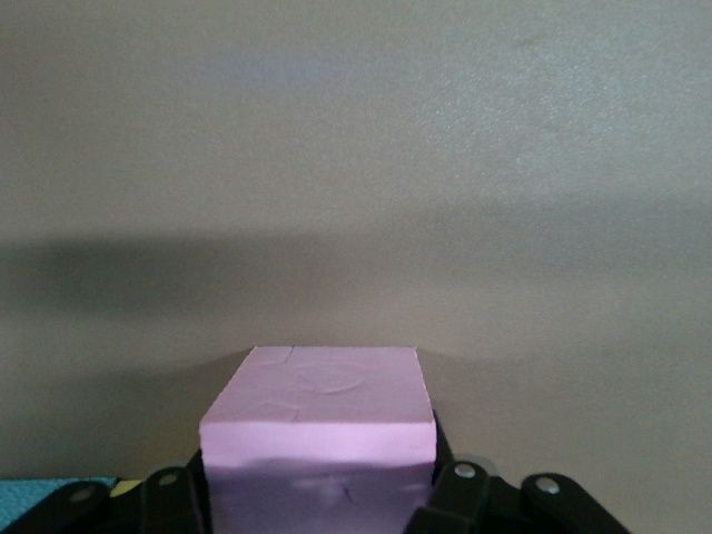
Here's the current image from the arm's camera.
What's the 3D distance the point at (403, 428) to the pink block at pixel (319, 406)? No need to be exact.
Best guess: 2cm.
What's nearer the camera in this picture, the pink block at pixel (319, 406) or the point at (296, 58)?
The pink block at pixel (319, 406) sits closer.
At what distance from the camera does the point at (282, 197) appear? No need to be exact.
The depth is 16cm.
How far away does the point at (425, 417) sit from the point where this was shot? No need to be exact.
About 11cm from the camera.
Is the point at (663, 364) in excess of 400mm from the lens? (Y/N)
N
